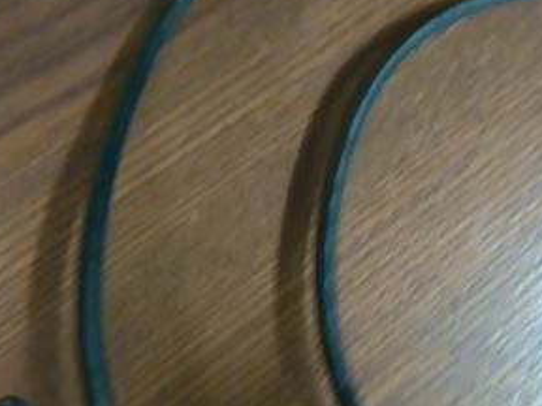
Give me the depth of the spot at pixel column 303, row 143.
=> 16 cm
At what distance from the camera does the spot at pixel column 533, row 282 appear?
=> 15 cm
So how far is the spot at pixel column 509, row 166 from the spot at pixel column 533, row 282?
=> 3 cm
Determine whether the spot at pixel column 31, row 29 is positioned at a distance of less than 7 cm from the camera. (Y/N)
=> N
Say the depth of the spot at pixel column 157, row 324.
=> 15 cm
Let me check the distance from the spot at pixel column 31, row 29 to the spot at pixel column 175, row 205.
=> 6 cm
